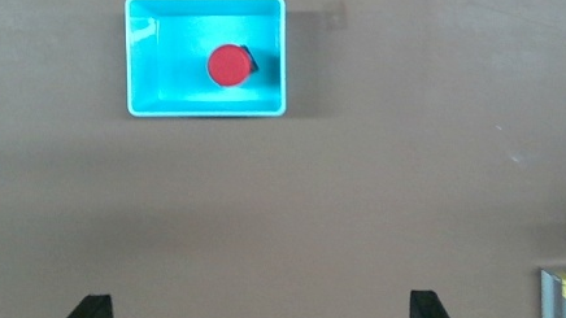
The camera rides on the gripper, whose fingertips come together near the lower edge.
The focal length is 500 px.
The end effector points straight at the red button at [230, 62] after shifting 49 millimetres to the left and 83 millimetres up.
The red button at [230, 62] is at a depth of 450 millimetres.
